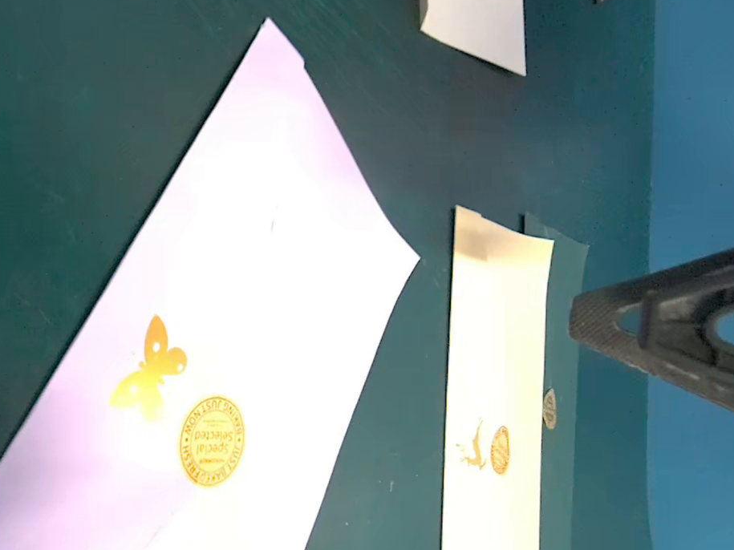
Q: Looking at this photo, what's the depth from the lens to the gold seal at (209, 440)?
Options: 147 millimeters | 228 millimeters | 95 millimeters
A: 147 millimeters
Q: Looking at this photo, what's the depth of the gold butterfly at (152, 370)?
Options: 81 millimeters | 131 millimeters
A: 131 millimeters
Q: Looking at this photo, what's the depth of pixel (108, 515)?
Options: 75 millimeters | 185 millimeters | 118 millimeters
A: 118 millimeters
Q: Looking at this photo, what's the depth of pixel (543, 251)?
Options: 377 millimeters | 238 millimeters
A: 377 millimeters
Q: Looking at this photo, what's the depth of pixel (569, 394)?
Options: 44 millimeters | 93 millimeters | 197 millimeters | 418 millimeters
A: 418 millimeters
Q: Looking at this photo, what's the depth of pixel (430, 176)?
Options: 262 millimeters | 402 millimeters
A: 262 millimeters
